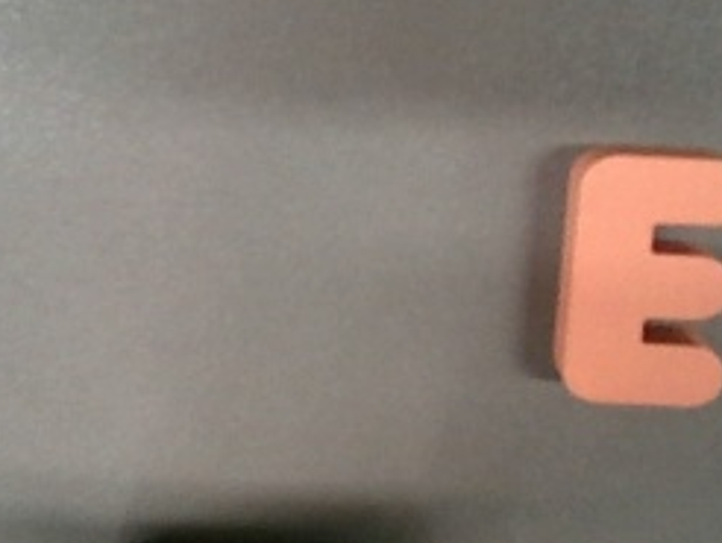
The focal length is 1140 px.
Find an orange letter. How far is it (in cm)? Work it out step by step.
Position in the image: (626, 283)
Endpoints: (642, 404), (662, 155)
Apparent span = sqrt((662 - 642)^2 + (404 - 155)^2) = 250 px
Actual span: about 3.2 cm
Depth = focal length * actual span / apparent span = 1140 * 3.2 / 250 = 14.6 cm
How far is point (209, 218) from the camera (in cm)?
14.7
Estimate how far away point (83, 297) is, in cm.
15.0
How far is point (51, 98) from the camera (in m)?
0.144
